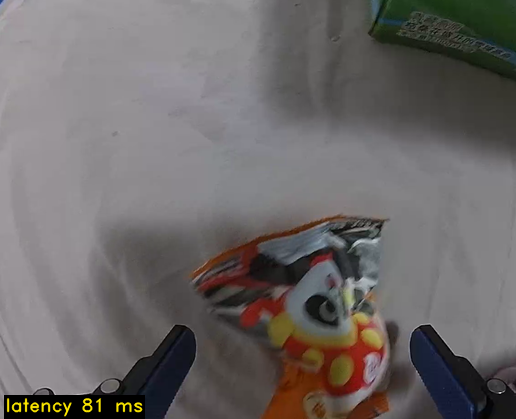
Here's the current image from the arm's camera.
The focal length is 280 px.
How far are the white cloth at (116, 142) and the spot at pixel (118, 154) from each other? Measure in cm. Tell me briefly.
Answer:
About 0.6 cm, straight-line.
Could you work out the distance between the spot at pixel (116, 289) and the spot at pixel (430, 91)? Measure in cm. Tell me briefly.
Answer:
That's roughly 17.1 cm.
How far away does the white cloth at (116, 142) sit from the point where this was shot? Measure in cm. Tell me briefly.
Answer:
Maybe 12.4 cm.
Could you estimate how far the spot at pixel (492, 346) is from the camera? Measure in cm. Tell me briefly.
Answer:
Its depth is about 9.1 cm.
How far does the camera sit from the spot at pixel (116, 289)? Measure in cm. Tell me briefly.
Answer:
The camera is 12.4 cm from the spot at pixel (116, 289).
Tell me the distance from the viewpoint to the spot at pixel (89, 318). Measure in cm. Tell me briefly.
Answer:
Its depth is about 12.8 cm.
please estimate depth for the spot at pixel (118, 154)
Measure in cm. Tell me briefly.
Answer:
Somewhere near 12.4 cm.
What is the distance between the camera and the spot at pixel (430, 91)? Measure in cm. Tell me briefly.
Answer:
Around 9.5 cm.
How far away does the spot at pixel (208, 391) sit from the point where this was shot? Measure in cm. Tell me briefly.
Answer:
Around 11.6 cm.
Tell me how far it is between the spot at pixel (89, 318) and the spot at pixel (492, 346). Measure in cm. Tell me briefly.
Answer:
My estimate is 21.7 cm.
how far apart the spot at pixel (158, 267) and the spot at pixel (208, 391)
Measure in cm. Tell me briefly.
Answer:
Best guess: 6.6 cm.
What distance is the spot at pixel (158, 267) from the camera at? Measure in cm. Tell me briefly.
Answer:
I'd estimate 12.0 cm.
